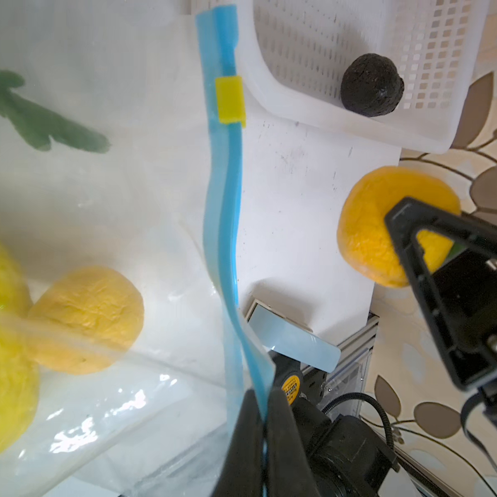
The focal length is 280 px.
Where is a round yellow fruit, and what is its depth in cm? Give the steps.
Pixel: (90, 306)
Opposite edges: (49, 288), (118, 357)
Size in the image = √((118 − 49)² + (357 − 288)²) = 98 px
Physical size ≈ 5.2 cm
Distance = focal length × physical size / size in the image = 280 × 5.2 / 98 = 14.9 cm
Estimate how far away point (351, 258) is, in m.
0.148
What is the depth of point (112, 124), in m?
0.182
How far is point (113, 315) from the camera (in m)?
0.158
